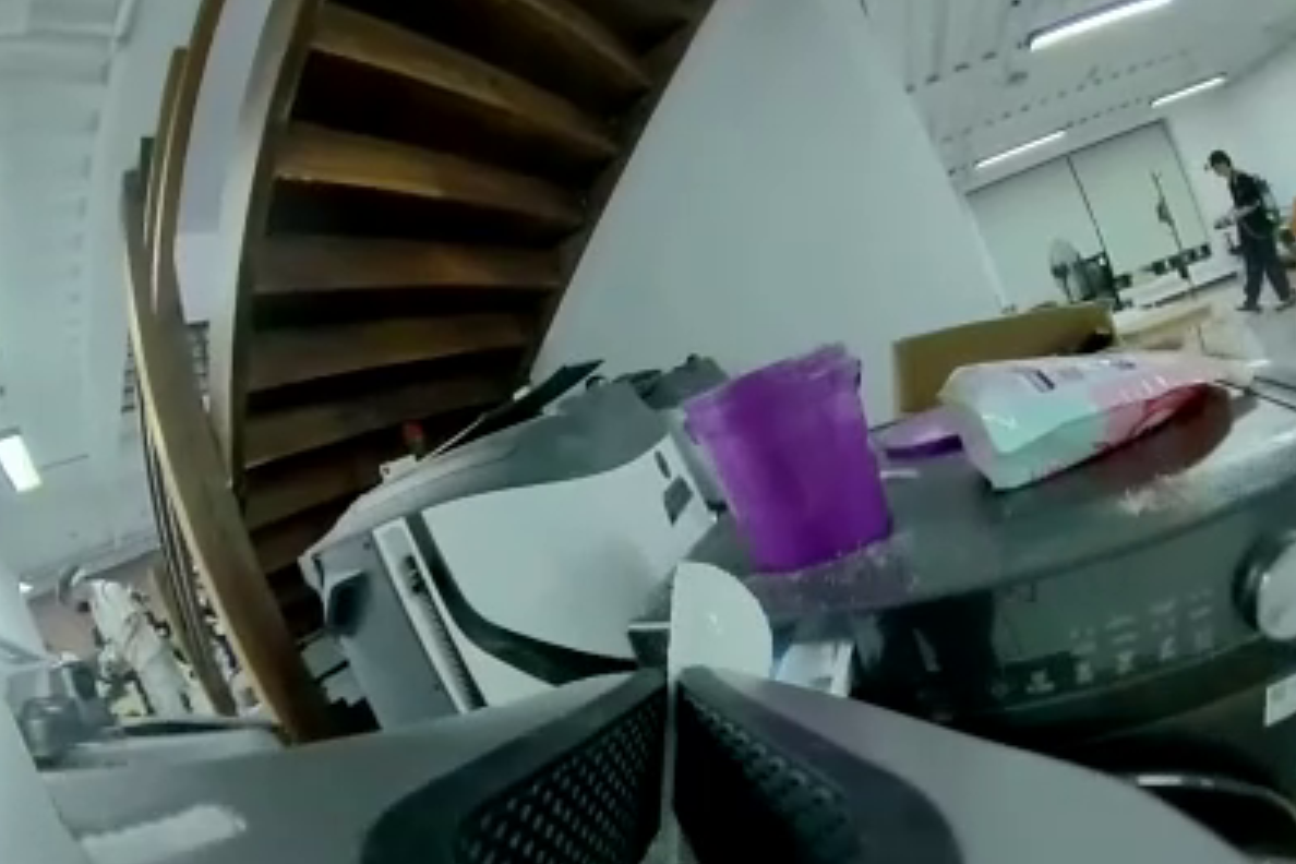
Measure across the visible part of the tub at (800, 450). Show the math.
Actual size ≈ 13.1 cm
Edges: (721, 488), (867, 442)
Apparent size = √((867 - 721)² + (488 - 442)²) = 153 px
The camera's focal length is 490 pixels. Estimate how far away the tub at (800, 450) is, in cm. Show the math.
Depth = focal length · actual size / apparent size = 490 · 13.1 / 153 = 42.0 cm
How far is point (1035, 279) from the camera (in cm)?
430.2
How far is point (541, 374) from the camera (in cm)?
209.8
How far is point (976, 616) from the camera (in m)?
0.27
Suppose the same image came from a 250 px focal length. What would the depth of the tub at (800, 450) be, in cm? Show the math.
Depth = focal length · actual size / apparent size = 250 · 13.1 / 153 = 21.4 cm
